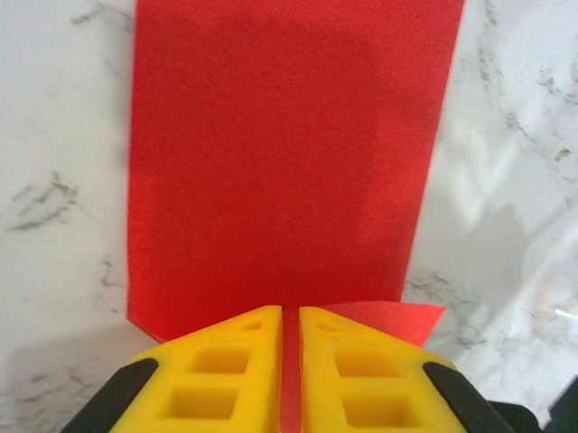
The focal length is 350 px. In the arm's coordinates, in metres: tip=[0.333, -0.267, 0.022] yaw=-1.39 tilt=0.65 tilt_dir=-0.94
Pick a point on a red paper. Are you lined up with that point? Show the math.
Red paper: pixel (410, 322)
Spot straight below the gripper: (270, 308)
Gap right in the picture: about 0.048 m
Gap up in the picture: about -0.013 m
Picture right, in the arm's axes = (cos(yaw), sin(yaw)) = (cos(-1.39), sin(-1.39)) = (0.180, -0.984)
Picture up, in the arm's axes = (-sin(yaw), cos(yaw)) = (0.984, 0.180)
Move = gap right * picture right + gap up * picture up = 0.048 * (0.180, -0.984) + (-0.013) * (0.984, 0.180) = (-0.004, -0.050) m
Target = tip + move = (0.333, -0.267) + (-0.004, -0.050) = (0.329, -0.317) m
Distance to move = sqrt((-0.004)^2 + (-0.050)^2) = 0.050 m
Lined up (within 0.02 m)? 0.050 >= 0.02, so no
